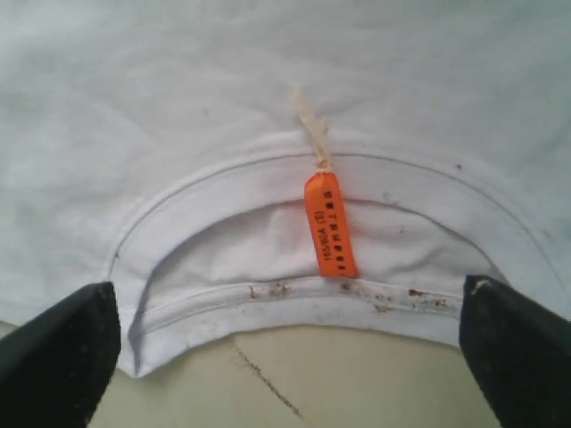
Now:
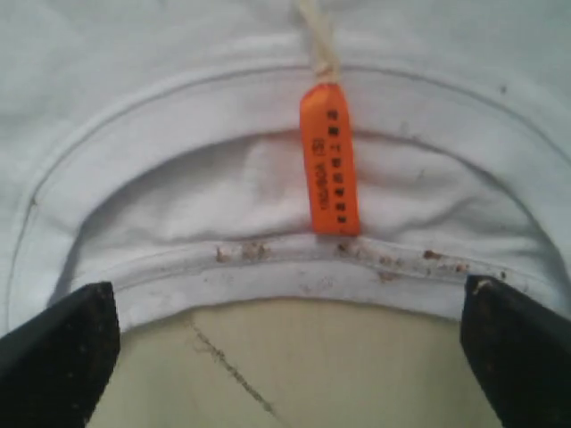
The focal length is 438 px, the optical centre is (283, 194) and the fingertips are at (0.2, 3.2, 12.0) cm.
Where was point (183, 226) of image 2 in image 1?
[225, 271]
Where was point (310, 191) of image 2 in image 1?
[316, 247]
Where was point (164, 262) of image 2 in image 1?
[211, 298]
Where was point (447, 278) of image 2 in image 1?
[429, 310]
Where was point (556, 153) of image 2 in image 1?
[505, 214]
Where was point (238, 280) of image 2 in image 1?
[268, 311]
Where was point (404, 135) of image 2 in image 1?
[386, 202]
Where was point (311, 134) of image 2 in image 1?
[313, 208]
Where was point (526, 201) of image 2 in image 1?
[485, 250]
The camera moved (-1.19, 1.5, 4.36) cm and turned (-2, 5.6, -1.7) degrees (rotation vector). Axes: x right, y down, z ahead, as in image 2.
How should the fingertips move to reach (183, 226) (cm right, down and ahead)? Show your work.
Match in image 1: (225, 271)
Lens distortion: small
With the camera's turn undone = (225, 271) rotated by (2, -5.6, 1.7) degrees = (179, 254)
Parallax in y = 254 − 226 = 28 px
Pixels from centre = 254 − 194 = 60 px
Depth = (focal length × move down − pixels from centre × move ahead) ÷ parallax = (438 × 1.5 − 60 × 4.36) ÷ 28 = (657 − 261.6) ÷ 28 = 395.4 ÷ 28 = 14.1 cm
Right of the camera = (x − centre x) × depth ÷ focal length = (183 − 283) × 14.1 ÷ 438 = -3.2 cm
Down from the camera = (y − centre y) × depth ÷ focal length = (226 − 194) × 14.1 ÷ 438 = 1.0 cm
From the fingertips = (right, down, depth) − fingertips = (-3.2, 1.0, 14.1) − (0.2, 3.2, 12.0) = (-3.4, -2.2, 2.1) cm
Between the fingers? no
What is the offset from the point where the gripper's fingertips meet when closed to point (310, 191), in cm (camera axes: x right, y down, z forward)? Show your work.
Match in image 1: (316, 247)
Lens distortion: small
With the camera's turn undone = (316, 247) rotated by (2, -5.6, 1.7) degrees = (272, 232)
Parallax in y = 232 − 191 = 41 px
Pixels from centre = 232 − 194 = 38 px
Depth = (focal length × move down − pixels from centre × move ahead) ÷ parallax = (438 × 1.5 − 38 × 4.36) ÷ 41 = (657 − 165.68) ÷ 41 = 491.32 ÷ 41 = 12.0 cm
Right of the camera = (x − centre x) × depth ÷ focal length = (310 − 283) × 12.0 ÷ 438 = 0.7 cm
Down from the camera = (y − centre y) × depth ÷ focal length = (191 − 194) × 12.0 ÷ 438 = -0.1 cm
From the fingertips = (right, down, depth) − fingertips = (0.7, -0.1, 12.0) − (0.2, 3.2, 12.0) = (0.5, -3.3, 0.0) cm
Between the fingers? no
